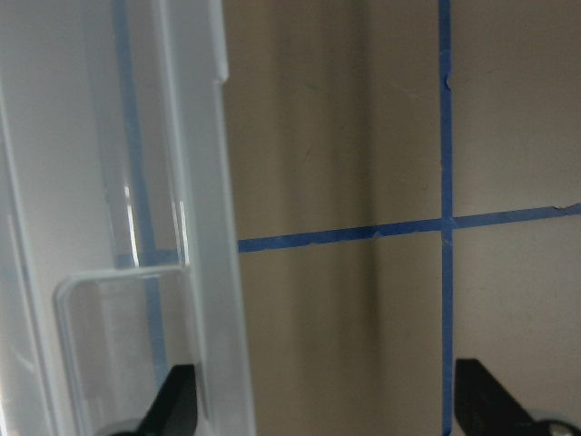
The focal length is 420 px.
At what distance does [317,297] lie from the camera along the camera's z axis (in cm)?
34.0

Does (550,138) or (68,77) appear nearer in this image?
(68,77)

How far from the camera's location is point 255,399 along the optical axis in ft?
1.125

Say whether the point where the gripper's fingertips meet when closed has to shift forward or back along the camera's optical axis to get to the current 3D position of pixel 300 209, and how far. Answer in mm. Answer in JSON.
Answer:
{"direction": "forward", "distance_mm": 166}

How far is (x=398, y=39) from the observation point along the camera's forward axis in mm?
319

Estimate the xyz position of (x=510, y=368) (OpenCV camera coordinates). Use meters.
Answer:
(0.200, 0.138, 0.386)

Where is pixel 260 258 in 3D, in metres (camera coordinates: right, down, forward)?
(-0.024, 0.031, 0.326)

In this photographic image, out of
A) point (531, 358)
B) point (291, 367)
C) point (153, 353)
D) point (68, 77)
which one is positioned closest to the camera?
point (68, 77)

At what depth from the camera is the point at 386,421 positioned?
37.0 centimetres

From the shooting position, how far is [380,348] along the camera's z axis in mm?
358

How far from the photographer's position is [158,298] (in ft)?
1.029

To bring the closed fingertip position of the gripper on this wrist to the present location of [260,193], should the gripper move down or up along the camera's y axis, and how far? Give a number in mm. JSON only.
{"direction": "up", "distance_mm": 76}

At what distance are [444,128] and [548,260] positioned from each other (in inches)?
6.21

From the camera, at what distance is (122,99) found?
28.9 cm

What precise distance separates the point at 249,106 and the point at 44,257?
0.178 meters

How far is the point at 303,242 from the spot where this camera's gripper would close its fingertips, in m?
0.174

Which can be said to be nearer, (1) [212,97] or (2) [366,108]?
(1) [212,97]

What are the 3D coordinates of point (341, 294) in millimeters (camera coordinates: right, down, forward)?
(40, 62, 343)

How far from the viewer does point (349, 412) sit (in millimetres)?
362

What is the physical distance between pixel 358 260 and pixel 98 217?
198 mm

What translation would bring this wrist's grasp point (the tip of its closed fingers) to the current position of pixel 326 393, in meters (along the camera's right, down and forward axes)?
(0.017, 0.090, 0.195)

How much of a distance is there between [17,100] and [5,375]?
0.630 ft

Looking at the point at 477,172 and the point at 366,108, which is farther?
the point at 477,172

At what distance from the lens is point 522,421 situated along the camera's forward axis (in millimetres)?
109

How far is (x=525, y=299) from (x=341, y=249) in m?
0.180

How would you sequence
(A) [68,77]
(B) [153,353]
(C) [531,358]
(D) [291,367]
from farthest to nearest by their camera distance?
1. (C) [531,358]
2. (D) [291,367]
3. (B) [153,353]
4. (A) [68,77]

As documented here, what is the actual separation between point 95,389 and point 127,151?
0.573ft
